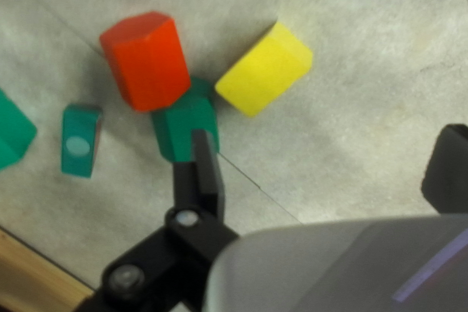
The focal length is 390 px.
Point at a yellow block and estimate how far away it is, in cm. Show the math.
Position in the image: (275, 63)
Edges: (233, 105), (299, 40)
Span in the image = √((299 - 233)² + (105 - 40)²) = 93 px
Real span ≈ 4.7 cm
Depth = focal length × real span / span in the image = 390 × 4.7 / 93 = 19.7 cm
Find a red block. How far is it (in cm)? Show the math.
Position in the image: (141, 43)
Edges: (132, 17), (159, 108)
Span in the image = √((159 - 132)² + (108 - 17)²) = 95 px
Real span ≈ 5.1 cm
Depth = focal length × real span / span in the image = 390 × 5.1 / 95 = 20.9 cm
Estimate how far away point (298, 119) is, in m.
0.253
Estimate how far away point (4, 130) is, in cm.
24.3
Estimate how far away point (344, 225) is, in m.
0.082
